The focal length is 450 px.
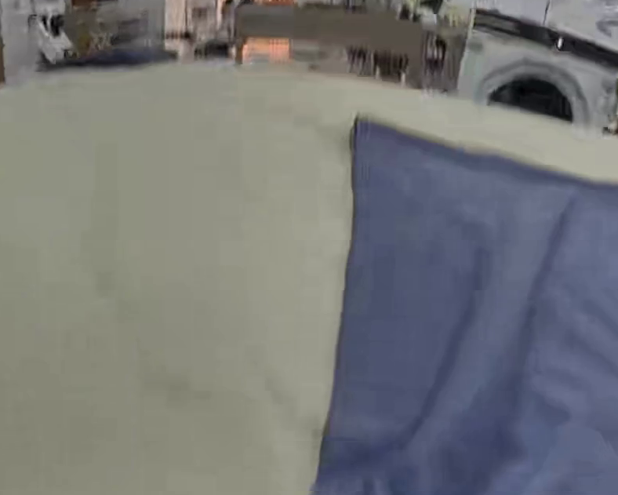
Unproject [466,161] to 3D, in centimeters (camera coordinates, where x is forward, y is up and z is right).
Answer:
(42.7, 9.0, 15.4)

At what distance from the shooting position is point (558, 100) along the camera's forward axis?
4.837 feet

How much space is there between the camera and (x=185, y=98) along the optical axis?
614 mm

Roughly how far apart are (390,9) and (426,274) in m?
1.734

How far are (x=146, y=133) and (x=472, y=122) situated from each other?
21.08 inches

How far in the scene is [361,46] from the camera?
1652 mm

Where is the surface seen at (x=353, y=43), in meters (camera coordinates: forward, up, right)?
(1.638, 0.797, 0.156)

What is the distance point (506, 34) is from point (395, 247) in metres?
1.486

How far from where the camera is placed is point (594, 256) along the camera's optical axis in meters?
0.320

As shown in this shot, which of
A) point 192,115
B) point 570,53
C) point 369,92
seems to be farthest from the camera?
point 570,53

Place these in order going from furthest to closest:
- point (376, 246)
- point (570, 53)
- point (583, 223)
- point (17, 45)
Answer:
point (17, 45), point (570, 53), point (583, 223), point (376, 246)

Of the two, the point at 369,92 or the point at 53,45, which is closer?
the point at 369,92

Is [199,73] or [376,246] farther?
[199,73]

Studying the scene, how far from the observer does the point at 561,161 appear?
24.26 inches

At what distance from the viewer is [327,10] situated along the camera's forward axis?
155.3 centimetres

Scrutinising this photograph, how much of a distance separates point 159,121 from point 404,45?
1.396 metres

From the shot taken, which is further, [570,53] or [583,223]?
[570,53]

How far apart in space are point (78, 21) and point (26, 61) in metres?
1.061

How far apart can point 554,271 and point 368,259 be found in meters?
0.139

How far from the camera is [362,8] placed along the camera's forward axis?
1640 millimetres

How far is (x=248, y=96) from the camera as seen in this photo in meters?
0.655

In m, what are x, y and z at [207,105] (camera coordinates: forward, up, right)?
(0.581, 0.193, -0.136)

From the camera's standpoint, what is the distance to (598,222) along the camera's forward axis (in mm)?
378
